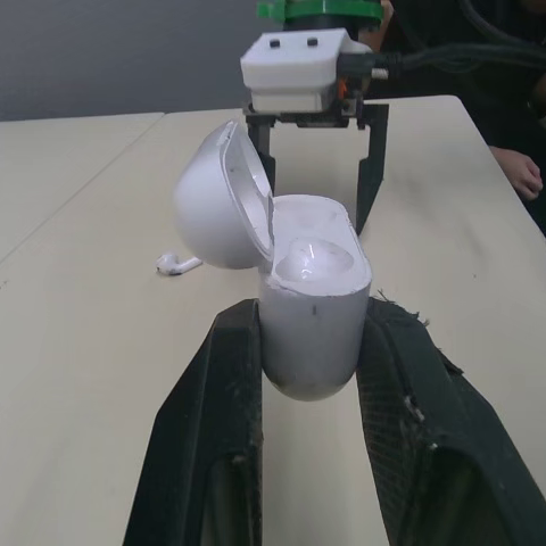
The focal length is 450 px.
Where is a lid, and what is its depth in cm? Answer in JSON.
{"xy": [223, 198], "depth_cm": 7.4}
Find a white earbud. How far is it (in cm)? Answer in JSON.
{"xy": [168, 266], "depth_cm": 29.3}
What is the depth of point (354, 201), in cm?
35.5
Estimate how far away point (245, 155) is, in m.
0.09
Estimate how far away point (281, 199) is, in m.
0.10
